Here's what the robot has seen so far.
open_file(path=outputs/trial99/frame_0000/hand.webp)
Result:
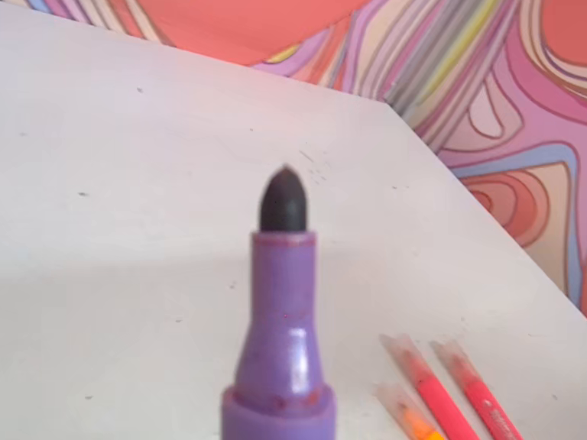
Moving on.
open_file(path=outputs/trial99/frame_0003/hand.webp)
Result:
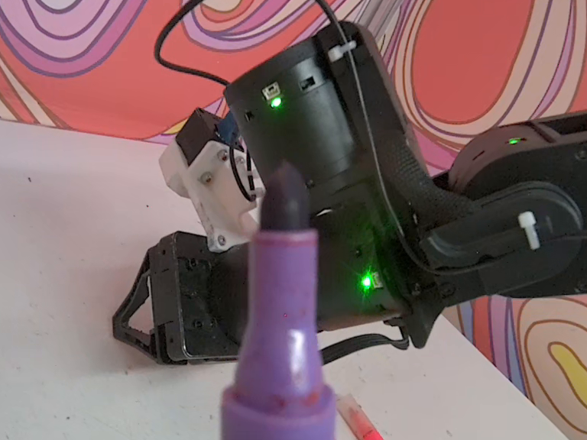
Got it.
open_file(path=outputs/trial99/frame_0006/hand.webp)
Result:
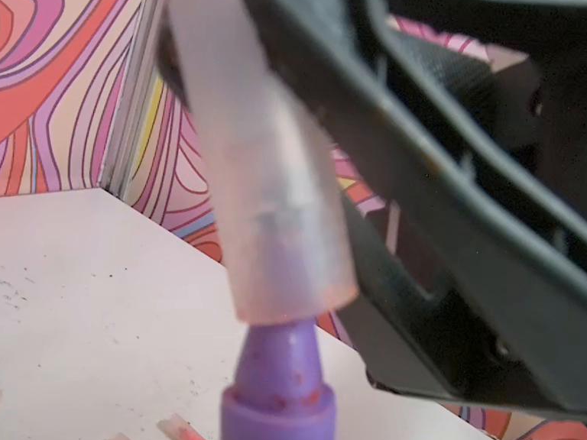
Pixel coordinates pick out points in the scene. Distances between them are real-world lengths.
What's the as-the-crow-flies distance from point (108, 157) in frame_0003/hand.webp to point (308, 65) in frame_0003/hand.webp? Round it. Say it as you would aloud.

thirty-nine centimetres

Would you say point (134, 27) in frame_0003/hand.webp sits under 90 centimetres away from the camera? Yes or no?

yes

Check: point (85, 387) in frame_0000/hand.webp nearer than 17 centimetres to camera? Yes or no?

no

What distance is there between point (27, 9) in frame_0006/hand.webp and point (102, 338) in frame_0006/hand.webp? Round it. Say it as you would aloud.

forty centimetres

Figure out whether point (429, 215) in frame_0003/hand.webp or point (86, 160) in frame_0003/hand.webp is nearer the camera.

point (429, 215) in frame_0003/hand.webp

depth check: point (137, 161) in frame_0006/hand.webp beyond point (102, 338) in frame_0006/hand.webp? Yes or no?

yes

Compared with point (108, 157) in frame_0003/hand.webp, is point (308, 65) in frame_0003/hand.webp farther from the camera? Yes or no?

no

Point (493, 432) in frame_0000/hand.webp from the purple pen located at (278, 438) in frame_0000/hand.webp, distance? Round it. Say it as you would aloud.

thirty-five centimetres

